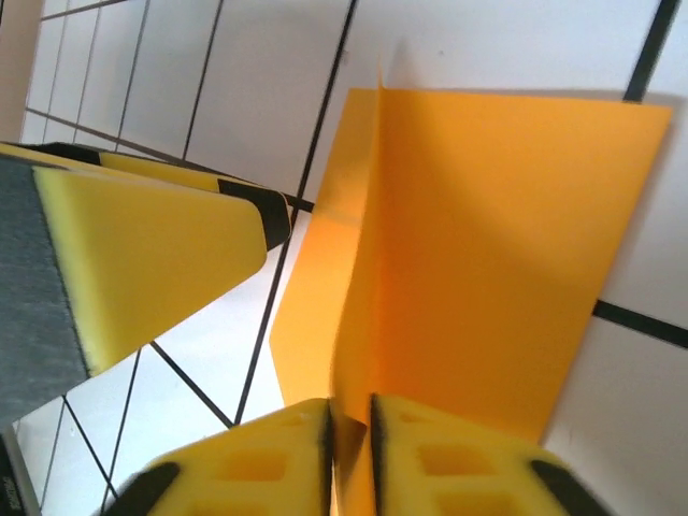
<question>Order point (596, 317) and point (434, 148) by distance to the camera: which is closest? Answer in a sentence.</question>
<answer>Between point (596, 317) and point (434, 148), the lens is nearest to point (596, 317).</answer>
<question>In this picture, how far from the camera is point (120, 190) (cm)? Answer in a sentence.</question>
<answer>Point (120, 190) is at a depth of 7.1 cm.</answer>
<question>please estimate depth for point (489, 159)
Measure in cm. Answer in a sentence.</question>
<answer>The distance from the camera to point (489, 159) is 11.4 cm.</answer>
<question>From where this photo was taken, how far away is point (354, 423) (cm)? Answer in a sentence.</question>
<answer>The camera sees point (354, 423) at a depth of 8.8 cm.</answer>
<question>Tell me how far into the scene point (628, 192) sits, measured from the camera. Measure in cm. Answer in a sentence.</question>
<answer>In camera coordinates, point (628, 192) has a depth of 9.4 cm.</answer>
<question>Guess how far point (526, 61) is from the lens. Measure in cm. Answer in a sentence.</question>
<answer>Measured from the camera, point (526, 61) is 11.1 cm away.</answer>
